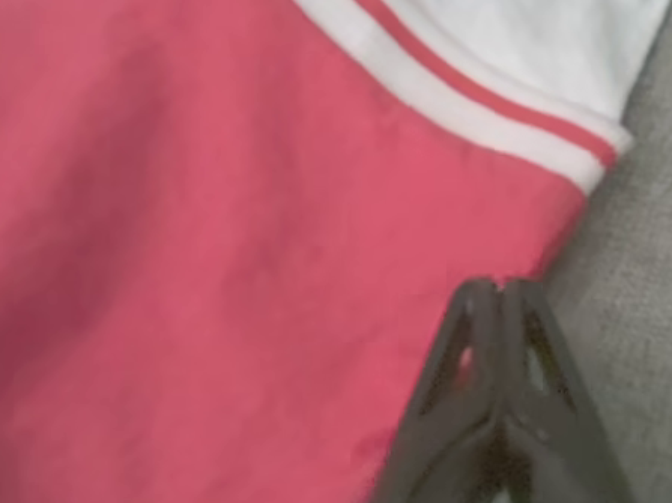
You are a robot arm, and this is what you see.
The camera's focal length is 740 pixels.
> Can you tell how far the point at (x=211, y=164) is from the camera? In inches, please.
About 5.2 in.
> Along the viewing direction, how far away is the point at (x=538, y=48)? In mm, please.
About 127 mm.
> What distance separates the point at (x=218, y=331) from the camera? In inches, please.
About 4.7 in.
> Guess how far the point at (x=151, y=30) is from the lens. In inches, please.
About 5.7 in.
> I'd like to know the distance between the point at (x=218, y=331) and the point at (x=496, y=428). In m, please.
About 0.054 m.
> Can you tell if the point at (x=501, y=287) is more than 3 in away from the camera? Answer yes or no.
Yes.
